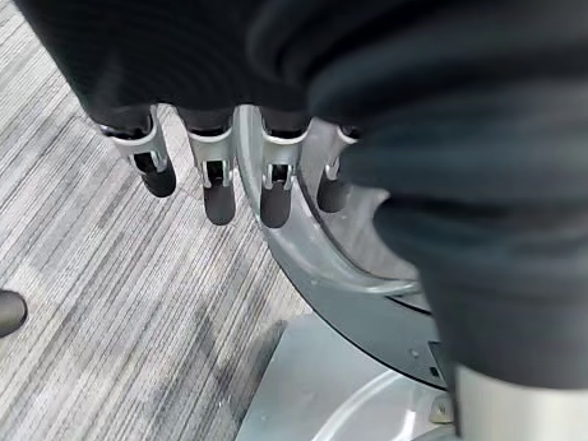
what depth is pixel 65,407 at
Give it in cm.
47.7 cm.
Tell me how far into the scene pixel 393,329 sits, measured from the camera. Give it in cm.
34.4 cm.
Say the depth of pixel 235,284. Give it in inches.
25.4 in.
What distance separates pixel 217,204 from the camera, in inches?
7.2 in.
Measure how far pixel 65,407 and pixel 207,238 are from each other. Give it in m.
0.308 m.
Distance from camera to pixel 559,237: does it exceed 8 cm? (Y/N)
N.
